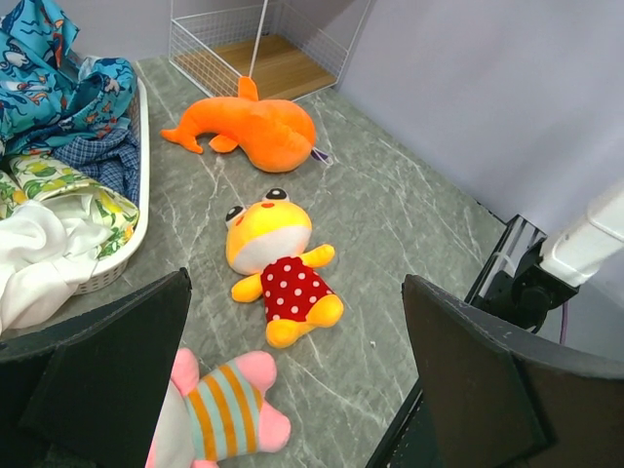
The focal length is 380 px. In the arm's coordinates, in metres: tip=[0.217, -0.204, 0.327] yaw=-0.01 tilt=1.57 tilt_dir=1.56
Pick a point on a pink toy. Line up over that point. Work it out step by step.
Pink toy: pixel (218, 415)
Where the gripper would land: (216, 427)
Offset right in the picture ~ 0.000 m
Offset up in the picture ~ 0.010 m
Picture right, in the arm's axes = (cos(yaw), sin(yaw)) = (cos(-0.01), sin(-0.01)) = (1.000, -0.010)
Picture up, in the arm's axes = (-sin(yaw), cos(yaw)) = (0.010, 1.000)
Move = offset right * picture right + offset up * picture up = 0.000 * (1.000, -0.010) + 0.010 * (0.010, 1.000) = (0.000, 0.010) m
New position = tip + move = (0.217, -0.204) + (0.000, 0.010) = (0.217, -0.194) m
Length of the move = sqrt(0.000**2 + 0.010**2) = 0.010 m
Lined up before moving (within 0.02 m)? 0.010 < 0.02, so yes
